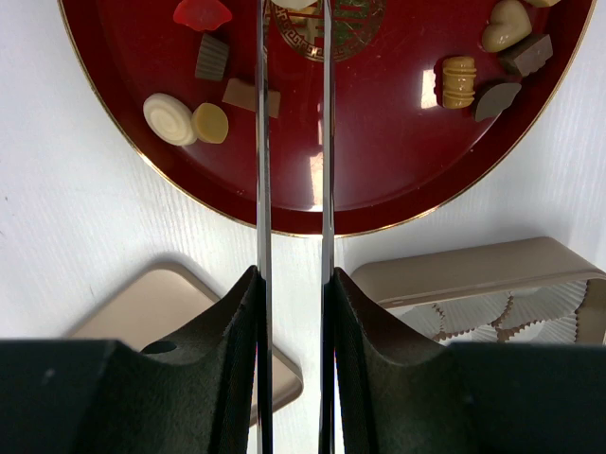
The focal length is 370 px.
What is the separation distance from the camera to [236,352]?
0.068 meters

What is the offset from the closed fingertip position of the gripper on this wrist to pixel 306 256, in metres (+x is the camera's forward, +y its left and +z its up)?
(0.151, -0.005, -0.004)

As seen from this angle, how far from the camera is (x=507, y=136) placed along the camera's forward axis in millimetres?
244

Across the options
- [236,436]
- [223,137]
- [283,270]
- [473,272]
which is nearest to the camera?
[236,436]

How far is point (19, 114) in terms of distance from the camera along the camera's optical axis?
0.249 meters

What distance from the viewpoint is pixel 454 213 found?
0.288 meters

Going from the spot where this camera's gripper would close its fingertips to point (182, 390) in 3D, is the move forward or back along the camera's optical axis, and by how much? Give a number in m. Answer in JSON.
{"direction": "back", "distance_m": 0.107}

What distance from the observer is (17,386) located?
3.2 centimetres

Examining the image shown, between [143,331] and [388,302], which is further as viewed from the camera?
[143,331]

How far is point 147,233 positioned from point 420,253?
0.218 meters

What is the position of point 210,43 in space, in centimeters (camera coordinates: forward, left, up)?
(21.7, 5.5, 10.9)

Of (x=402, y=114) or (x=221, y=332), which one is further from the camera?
(x=402, y=114)

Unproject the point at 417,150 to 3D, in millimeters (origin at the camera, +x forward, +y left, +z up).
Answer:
(261, -80, 55)

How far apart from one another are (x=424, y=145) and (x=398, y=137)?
0.020m

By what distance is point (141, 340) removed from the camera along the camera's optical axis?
330mm

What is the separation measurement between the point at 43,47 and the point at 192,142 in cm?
10.8

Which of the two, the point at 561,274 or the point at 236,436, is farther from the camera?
the point at 561,274

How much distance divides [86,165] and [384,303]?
23.2 centimetres

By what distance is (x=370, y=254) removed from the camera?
30.1cm

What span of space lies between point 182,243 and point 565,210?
0.303 metres

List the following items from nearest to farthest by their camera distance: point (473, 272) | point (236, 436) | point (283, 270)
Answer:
point (236, 436)
point (473, 272)
point (283, 270)

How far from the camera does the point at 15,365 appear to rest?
0.109 feet

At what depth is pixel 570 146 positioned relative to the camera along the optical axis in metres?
0.269

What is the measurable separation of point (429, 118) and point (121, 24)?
0.204 m

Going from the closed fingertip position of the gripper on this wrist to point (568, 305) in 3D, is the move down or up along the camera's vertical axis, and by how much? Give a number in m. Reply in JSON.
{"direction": "down", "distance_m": 0.043}

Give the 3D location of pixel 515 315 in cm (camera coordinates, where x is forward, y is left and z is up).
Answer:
(30.0, -17.2, -7.0)

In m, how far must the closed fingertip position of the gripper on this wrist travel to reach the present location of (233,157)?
0.137
